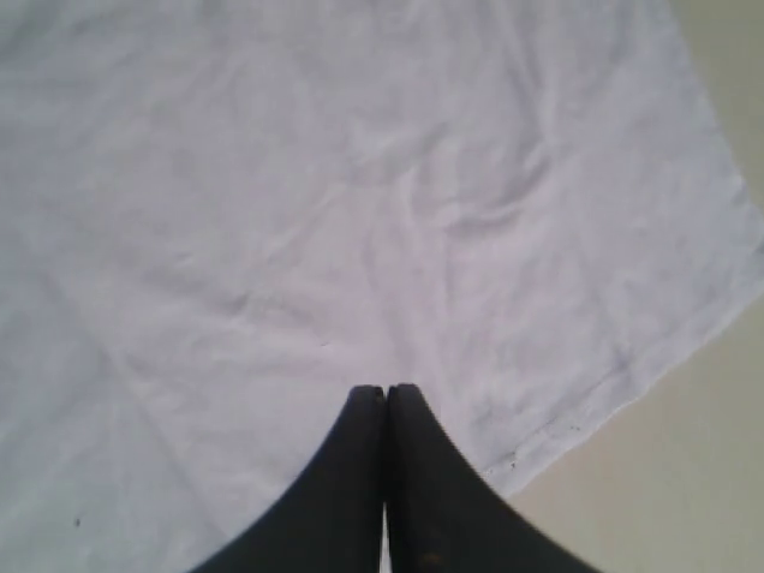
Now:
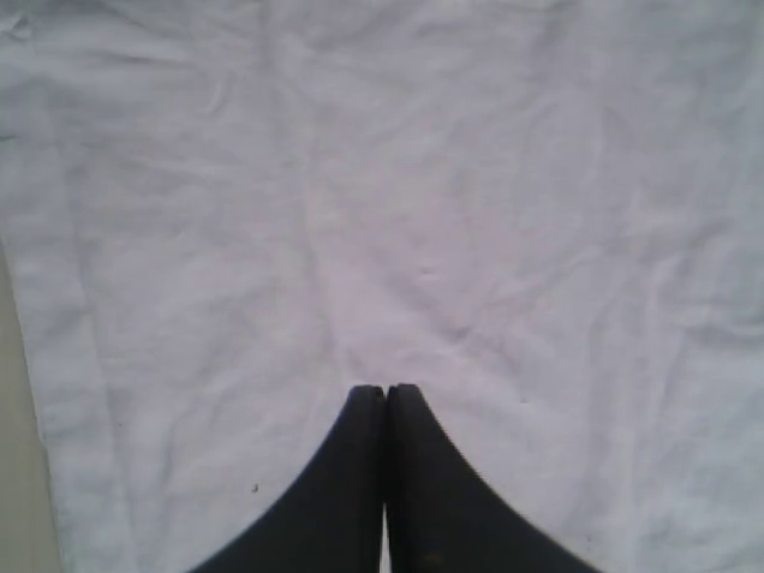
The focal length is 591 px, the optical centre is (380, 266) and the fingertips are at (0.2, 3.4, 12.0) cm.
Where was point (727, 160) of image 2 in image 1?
[424, 69]
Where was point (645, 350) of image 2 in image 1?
[417, 260]
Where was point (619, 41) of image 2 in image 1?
out of view
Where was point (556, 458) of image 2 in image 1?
[372, 383]
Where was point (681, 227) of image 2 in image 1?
[408, 141]
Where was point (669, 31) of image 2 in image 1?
out of view
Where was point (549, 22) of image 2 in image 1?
out of view
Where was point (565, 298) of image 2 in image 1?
[328, 238]
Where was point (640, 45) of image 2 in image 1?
out of view
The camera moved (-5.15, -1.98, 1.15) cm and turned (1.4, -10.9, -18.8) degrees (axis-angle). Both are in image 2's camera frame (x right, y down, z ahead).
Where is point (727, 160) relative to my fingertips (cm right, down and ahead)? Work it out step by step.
Same point in image 1: (424, 69)
Lens distortion: small
Corrected for the turn = (424, 69) rotated by (-1.4, 10.9, 18.8) degrees = (599, 121)
Disparity in x = 599 - 727 = -128 px
Pixels from centre = 599 - 380 = 219 px
Depth = (focal length × move right - pixels from centre × move ahead) / disparity = (591 × (-5.15) - 219 × 1.15) / (-128) = (-3043.65 - 251.85) / (-128) = -3295.5 / (-128) = 25.7 cm
Right of the camera ≈ 14.9 cm
Down from the camera ≈ -4.5 cm
From the fingertips = (right, down, depth) - fingertips = (14.9, -4.5, 25.7) - (0.2, 3.4, 12.0) = (14.7, -7.9, 13.7) cm
Would the fingertips close on that exact spot? no
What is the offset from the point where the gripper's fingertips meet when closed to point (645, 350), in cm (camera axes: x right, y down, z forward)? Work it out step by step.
Same point in image 1: (417, 260)
Lens distortion: small
Corrected for the turn = (417, 260) rotated by (-1.4, 10.9, 18.8) degrees = (528, 306)
Disparity in x = 528 - 645 = -117 px
Pixels from centre = 528 - 380 = 148 px
Depth = (focal length × move right - pixels from centre × move ahead) / disparity = (591 × (-5.15) - 148 × 1.15) / (-117) = (-3043.65 - 170.2) / (-117) = -3213.85 / (-117) = 27.5 cm
Right of the camera = (x - centre x) × depth / focal length = (645 - 380) × 27.5 / 591 = 12.3 cm
Down from the camera = (y - centre y) × depth / focal length = (350 - 266) × 27.5 / 591 = 3.9 cm
From the fingertips = (right, down, depth) - fingertips = (12.3, 3.9, 27.5) - (0.2, 3.4, 12.0) = (12.1, 0.5, 15.5) cm
Would the fingertips close on that exact spot? no
